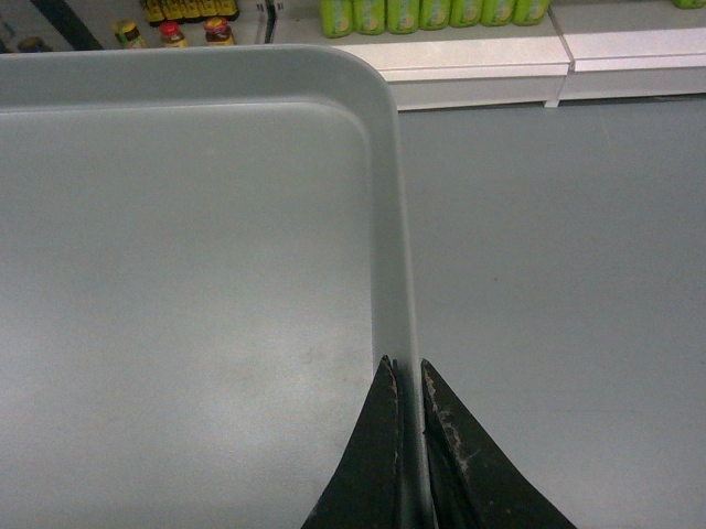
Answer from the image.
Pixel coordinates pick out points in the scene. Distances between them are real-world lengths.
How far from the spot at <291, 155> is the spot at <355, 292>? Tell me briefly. They're about 5.1 cm apart.
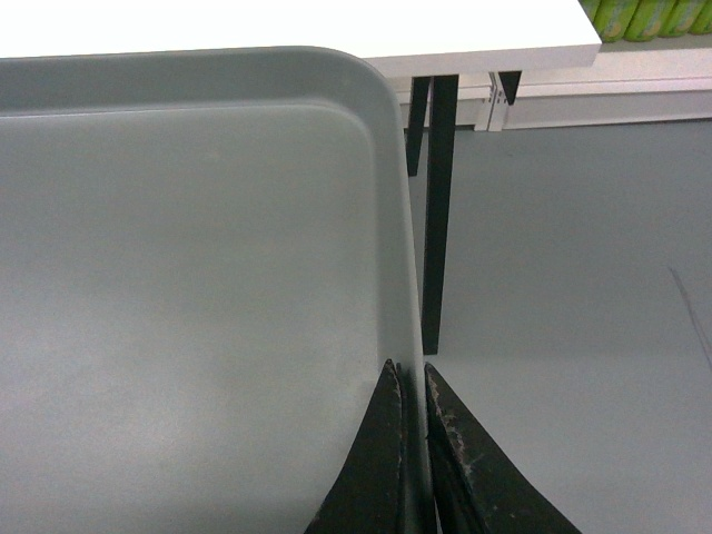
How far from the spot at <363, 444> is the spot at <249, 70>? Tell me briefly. They're about 13.3 cm apart.
